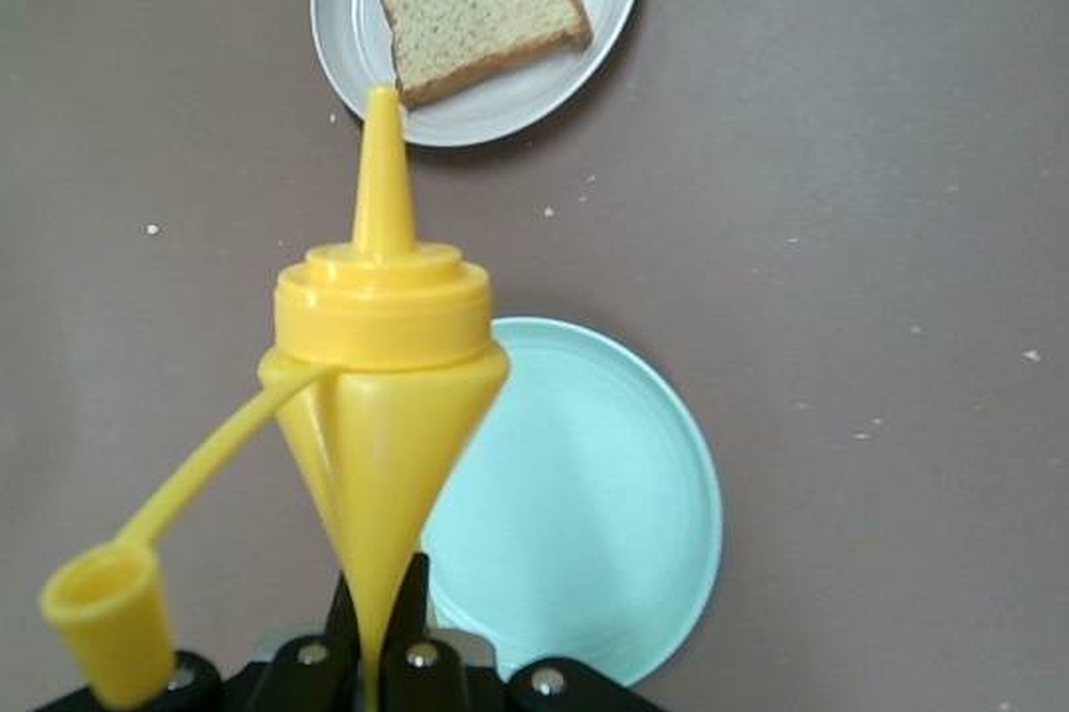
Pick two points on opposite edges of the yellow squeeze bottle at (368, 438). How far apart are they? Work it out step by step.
Real size ~ 3.3 cm
Edge pixels: (295, 456), (487, 410)
Size in pixels = sqrt((487 - 295)**2 + (456 - 410)**2) = 197 px
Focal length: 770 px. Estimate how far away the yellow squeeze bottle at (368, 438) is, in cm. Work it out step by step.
Depth = focal length * real size / size in pixels = 770 * 3.3 / 197 = 12.9 cm
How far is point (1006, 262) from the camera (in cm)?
34.3
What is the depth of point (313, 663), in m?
0.114
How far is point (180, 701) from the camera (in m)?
0.104
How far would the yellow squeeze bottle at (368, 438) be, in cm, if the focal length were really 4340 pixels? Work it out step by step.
Depth = focal length * real size / size in pixels = 4340 * 3.3 / 197 = 72.7 cm
